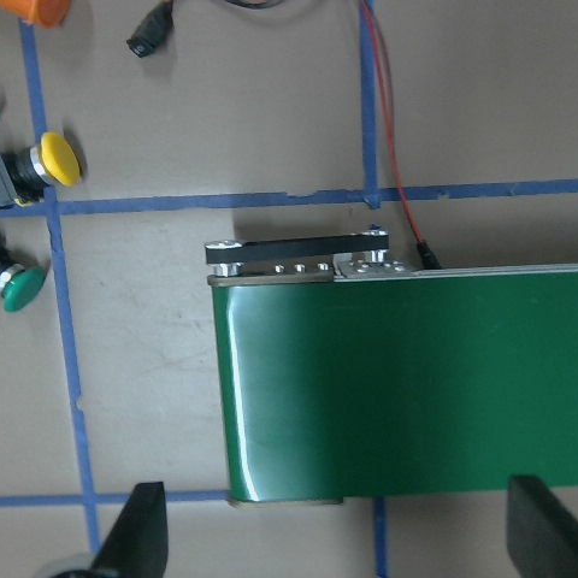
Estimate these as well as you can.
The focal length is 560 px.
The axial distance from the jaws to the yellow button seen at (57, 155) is 242 mm.
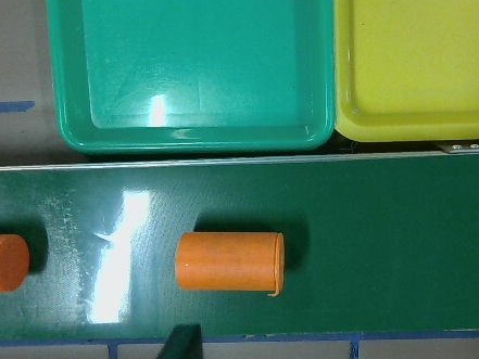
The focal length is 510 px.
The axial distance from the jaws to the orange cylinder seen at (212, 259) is 236 mm.
